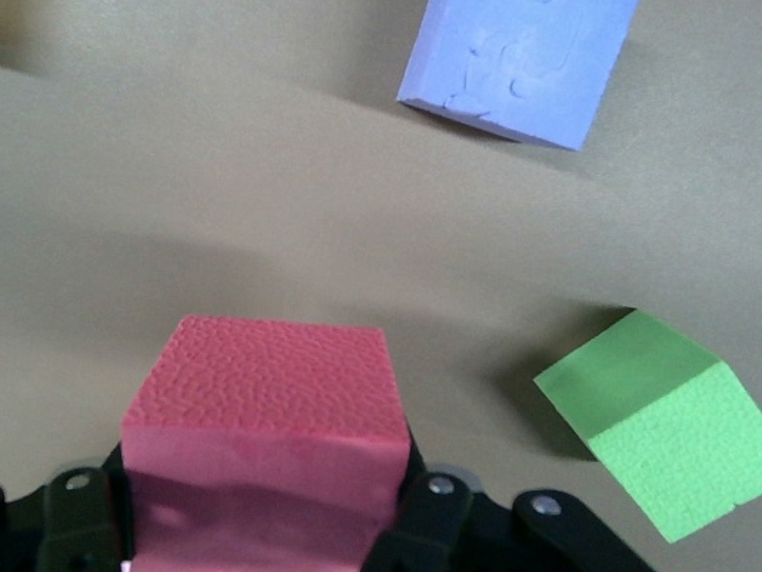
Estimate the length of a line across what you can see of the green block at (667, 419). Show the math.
Real size ~ 6.0 cm
Edges: (607, 470), (729, 368)
Apparent size = sqrt((729 - 607)**2 + (470 - 368)**2) = 159 px
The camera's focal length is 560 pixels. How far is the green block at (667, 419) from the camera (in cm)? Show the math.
Distance = focal length * real size / apparent size = 560 * 6.0 / 159 = 21.1 cm
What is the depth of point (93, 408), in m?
0.29
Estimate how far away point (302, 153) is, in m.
0.26
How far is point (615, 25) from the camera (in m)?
0.18
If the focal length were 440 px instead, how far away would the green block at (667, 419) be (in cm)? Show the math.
Distance = focal length * real size / apparent size = 440 * 6.0 / 159 = 16.6 cm
